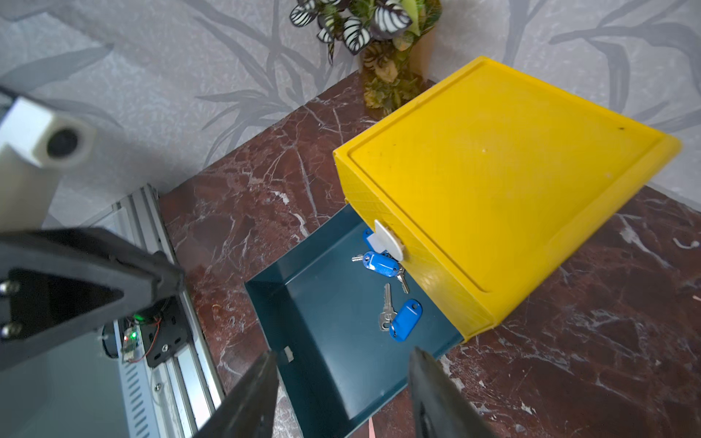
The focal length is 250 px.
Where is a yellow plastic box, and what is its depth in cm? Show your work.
Position in the image: (495, 171)
Edges: (438, 83), (577, 246)
Apparent size = √((577 − 438)² + (246 − 83)²) = 214 px
Real size ≈ 18.7 cm
Depth = focal length × real size ÷ apparent size = 250 × 18.7 ÷ 214 = 21.8 cm
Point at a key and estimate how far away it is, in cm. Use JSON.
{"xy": [388, 314], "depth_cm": 30.1}
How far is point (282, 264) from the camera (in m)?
0.324
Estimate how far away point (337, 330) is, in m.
0.310
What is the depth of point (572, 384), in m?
0.300
